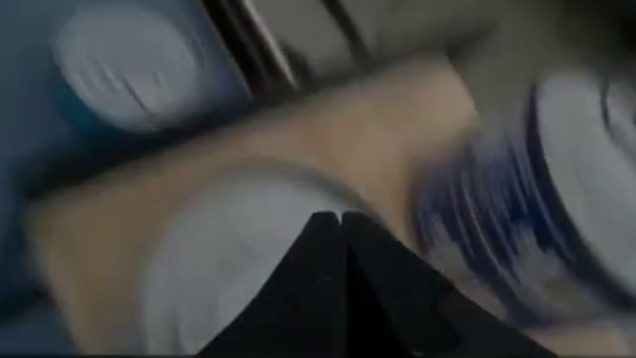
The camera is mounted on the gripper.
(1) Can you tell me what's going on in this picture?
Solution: It's a dim, motion-blurred view of a tan board-like surface with a pale round object on it, a blue-and-white cylindrical container to the right, another round white-topped object at the upper left, and dark gripper fingers at the bottom.
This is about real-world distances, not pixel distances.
(2) Distance of the point at (397, 156) relative to the point at (608, 110)?
Solution: 7.7 cm.
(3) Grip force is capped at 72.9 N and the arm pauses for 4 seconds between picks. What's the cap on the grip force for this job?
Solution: 72.9 N
(4) Give me the depth of the point at (631, 68).
Solution: 248.1 cm.
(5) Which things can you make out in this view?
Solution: Tan board-like surface, pale round object, blue-and-white container, round white-topped object, dark gripper fingers
(6) How far into the scene is the point seen at (328, 172), counting from the camera?
Solution: 21.5 cm.
(7) Tell me the distance from the viewpoint to the point at (124, 188).
Solution: 17.2 cm.
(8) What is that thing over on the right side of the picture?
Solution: A blurry blue-and-white cylindrical container
